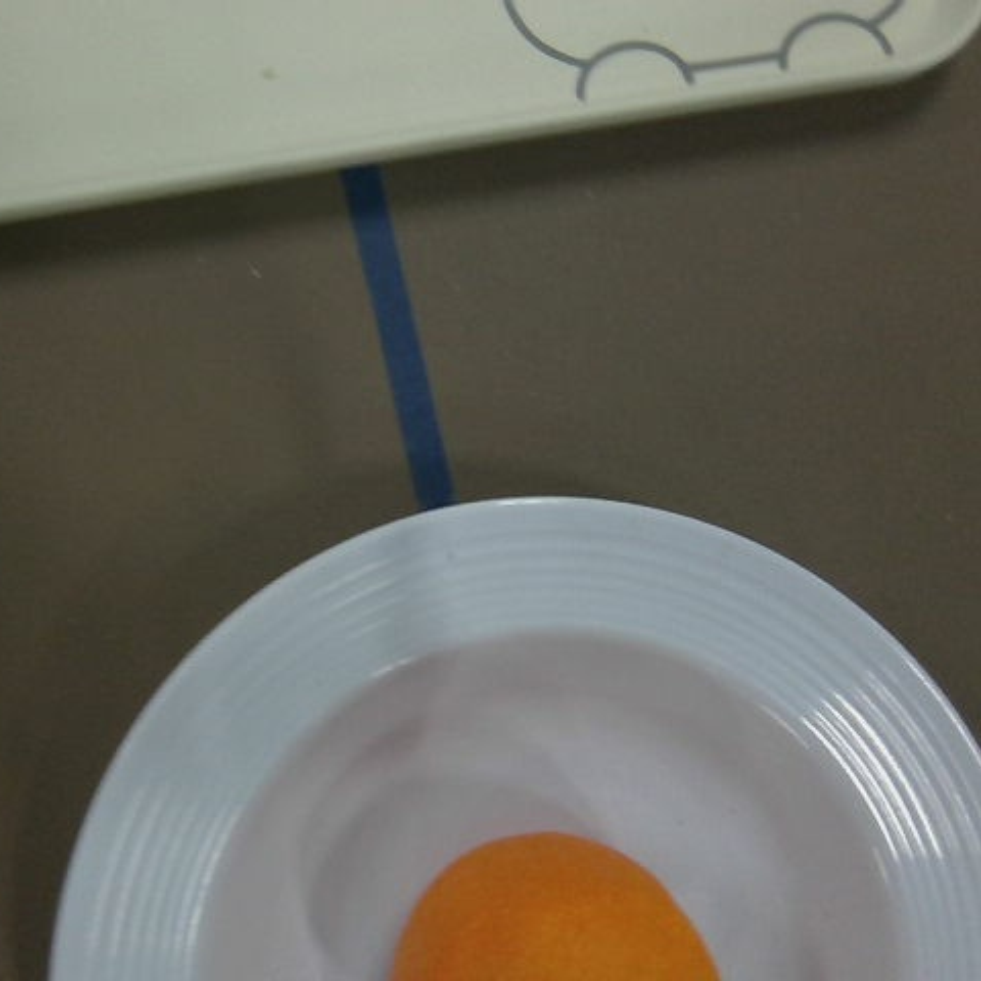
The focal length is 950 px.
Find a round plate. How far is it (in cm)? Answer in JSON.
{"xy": [624, 675], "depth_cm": 22.1}
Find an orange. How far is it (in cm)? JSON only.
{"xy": [532, 908], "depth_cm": 19.4}
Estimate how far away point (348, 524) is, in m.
0.242
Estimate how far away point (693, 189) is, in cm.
25.1
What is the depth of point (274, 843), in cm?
21.5
